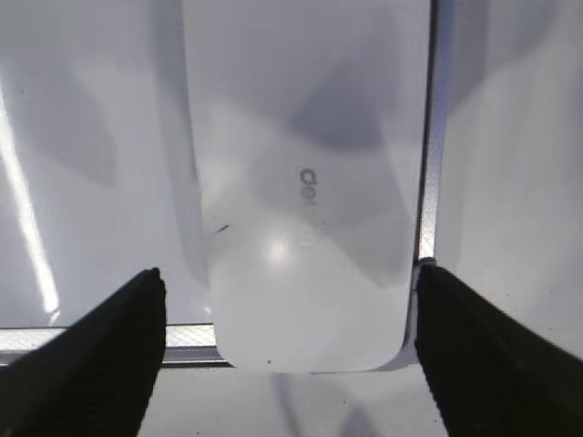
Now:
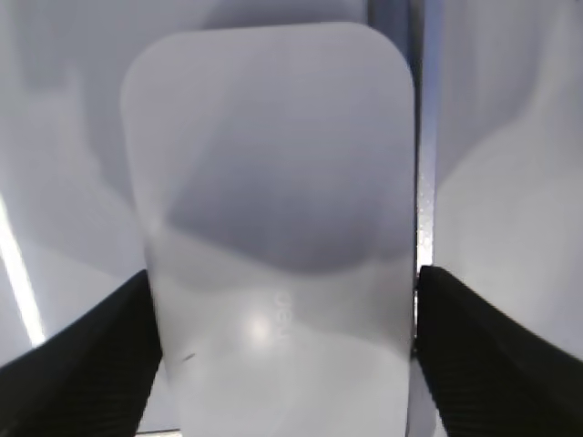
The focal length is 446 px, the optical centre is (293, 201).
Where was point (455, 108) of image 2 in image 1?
[469, 39]
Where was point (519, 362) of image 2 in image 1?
on the gripper
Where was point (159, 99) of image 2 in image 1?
out of view
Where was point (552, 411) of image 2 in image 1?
on the gripper
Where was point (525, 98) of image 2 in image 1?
[534, 33]
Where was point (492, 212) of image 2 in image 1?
[498, 143]
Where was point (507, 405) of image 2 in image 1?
on the gripper
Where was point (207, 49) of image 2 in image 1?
out of view
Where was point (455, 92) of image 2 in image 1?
[471, 23]
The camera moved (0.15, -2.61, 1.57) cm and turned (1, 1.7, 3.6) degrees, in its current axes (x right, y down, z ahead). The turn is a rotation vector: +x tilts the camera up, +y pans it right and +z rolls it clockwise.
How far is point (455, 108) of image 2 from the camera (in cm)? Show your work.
In image 1: (469, 39)
Lens distortion: small
Corrected for the turn = (469, 39) rotated by (-1, -1.7, -3.6) degrees = (443, 39)
Shift in y = 39 - 108 = -69 px
Pixels from centre = 39 - 201 = -162 px
Depth = (focal length × move down - pixels from centre × move ahead) / shift = (446 × (-2.61) - (-162) × 1.57) / (-69) = (-1164.06 - (-254.34)) / (-69) = -909.72 / (-69) = 13.2 cm
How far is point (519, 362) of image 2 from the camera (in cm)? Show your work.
In image 1: it moves with the camera, so can't triangulate
Depth ≈ 7.6 cm
